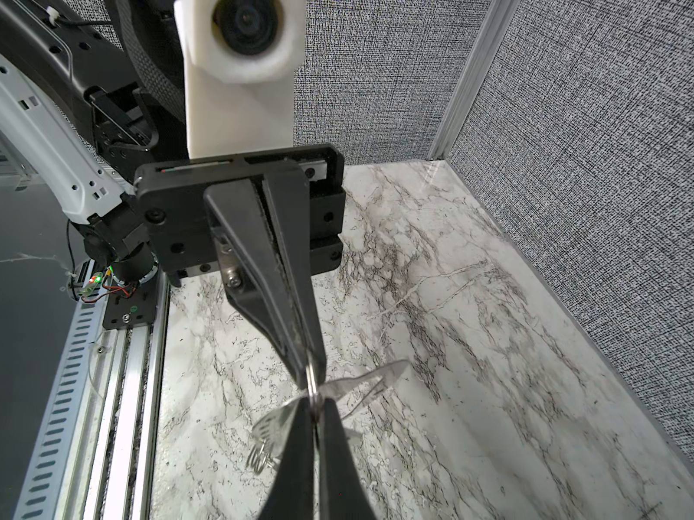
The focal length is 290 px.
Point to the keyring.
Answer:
[312, 384]

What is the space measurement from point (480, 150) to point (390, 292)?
18.73 inches

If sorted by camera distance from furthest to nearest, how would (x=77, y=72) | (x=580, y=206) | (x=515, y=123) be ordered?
(x=515, y=123)
(x=580, y=206)
(x=77, y=72)

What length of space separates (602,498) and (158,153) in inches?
24.66

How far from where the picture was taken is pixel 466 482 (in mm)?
398

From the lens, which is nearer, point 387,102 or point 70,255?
point 70,255

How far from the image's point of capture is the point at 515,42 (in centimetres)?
65.3

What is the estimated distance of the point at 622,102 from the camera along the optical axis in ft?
1.68

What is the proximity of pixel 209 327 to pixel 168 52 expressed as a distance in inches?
15.23

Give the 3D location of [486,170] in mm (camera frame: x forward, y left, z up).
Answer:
(772, -349, 215)

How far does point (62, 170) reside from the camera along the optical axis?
0.993 ft

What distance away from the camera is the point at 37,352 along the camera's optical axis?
37.7 cm

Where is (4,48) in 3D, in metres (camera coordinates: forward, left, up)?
(0.196, 0.268, 0.155)

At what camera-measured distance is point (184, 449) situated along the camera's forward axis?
0.35 m

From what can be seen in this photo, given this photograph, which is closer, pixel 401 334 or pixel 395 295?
pixel 401 334

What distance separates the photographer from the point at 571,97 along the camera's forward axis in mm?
575

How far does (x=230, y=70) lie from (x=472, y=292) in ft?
1.89
